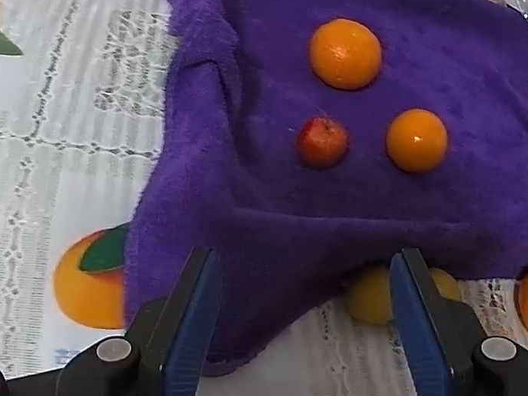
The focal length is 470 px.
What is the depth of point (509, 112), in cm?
31.4
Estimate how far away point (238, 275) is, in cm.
14.9
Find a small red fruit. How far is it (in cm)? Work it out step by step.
Position in the image: (323, 139)
Edges: (296, 142), (348, 142)
Span in the image = 348 - 296 = 52 px
Actual span ~ 2.4 cm
Depth = focal length * actual span / span in the image = 470 * 2.4 / 52 = 21.7 cm
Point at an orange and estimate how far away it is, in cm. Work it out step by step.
Position in the image: (344, 53)
Edges: (308, 54), (381, 54)
Span in the image = 381 - 308 = 73 px
Actual span ~ 3.9 cm
Depth = focal length * actual span / span in the image = 470 * 3.9 / 73 = 25.1 cm
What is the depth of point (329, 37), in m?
0.246
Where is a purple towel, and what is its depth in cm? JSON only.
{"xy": [289, 229], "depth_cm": 15.5}
